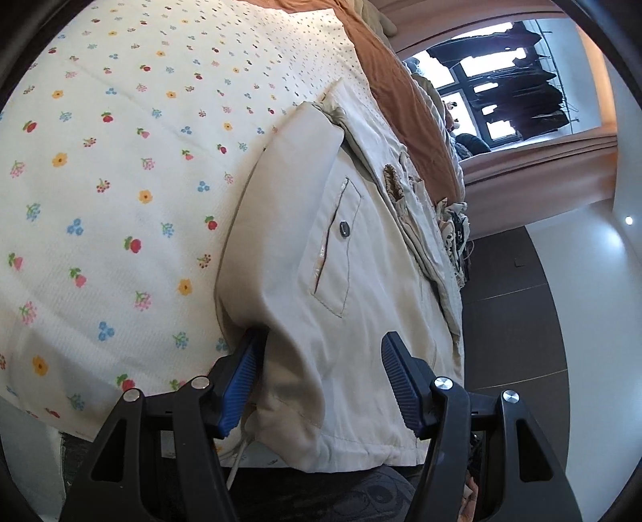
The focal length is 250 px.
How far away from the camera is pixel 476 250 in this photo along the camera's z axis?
5.981 feet

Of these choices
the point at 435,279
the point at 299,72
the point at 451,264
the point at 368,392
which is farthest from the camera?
the point at 451,264

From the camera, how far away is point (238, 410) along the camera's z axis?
0.244 feet

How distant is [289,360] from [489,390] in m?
1.710

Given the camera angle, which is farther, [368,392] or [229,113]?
[368,392]

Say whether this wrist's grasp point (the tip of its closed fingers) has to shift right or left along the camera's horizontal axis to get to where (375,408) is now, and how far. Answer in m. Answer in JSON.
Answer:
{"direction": "right", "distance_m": 0.045}

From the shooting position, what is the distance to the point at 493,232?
1.750m

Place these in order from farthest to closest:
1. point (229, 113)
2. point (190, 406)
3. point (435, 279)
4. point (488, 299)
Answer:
point (488, 299)
point (435, 279)
point (229, 113)
point (190, 406)

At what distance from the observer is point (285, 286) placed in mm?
121

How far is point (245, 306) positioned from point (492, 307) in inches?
76.59

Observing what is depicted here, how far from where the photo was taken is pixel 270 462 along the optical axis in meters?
0.100

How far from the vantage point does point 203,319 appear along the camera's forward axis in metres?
0.101

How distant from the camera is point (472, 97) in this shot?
1.547 metres

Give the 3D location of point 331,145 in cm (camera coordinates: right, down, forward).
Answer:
(1.2, -11.5, 20.3)

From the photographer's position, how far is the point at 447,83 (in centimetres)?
159.4

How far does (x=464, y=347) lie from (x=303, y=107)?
1.798 m

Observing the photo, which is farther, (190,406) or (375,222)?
(375,222)

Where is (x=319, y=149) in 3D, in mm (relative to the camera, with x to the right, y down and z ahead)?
(1, -98, 181)

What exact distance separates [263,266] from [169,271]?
0.042m

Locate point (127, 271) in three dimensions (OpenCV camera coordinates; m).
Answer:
(-0.075, 0.000, 0.076)

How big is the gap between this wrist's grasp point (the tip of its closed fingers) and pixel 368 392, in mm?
80

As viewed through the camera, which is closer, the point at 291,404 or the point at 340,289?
the point at 291,404

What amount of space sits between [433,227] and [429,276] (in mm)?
324

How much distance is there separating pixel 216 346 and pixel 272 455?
6.7cm

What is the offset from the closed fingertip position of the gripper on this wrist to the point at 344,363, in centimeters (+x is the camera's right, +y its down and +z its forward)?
(1.8, 2.7, 2.8)

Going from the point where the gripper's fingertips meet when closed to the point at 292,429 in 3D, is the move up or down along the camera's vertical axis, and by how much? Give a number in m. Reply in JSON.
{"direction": "down", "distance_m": 0.036}

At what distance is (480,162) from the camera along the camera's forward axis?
131.7 centimetres
